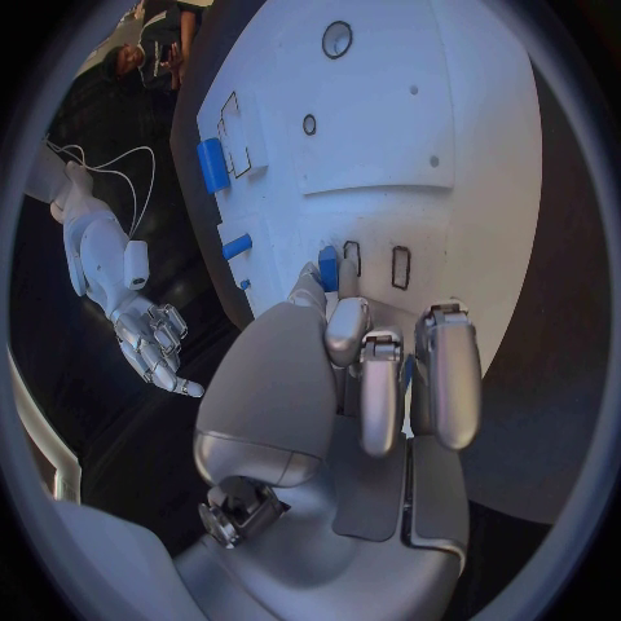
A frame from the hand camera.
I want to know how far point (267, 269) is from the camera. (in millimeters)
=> 225 millimeters
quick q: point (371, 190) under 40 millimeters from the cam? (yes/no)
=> No
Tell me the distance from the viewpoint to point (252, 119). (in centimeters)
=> 12.2 centimeters
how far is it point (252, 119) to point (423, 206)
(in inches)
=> 6.3 inches
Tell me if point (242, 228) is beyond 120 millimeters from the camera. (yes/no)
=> Yes
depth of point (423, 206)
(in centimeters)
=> 8.5 centimeters
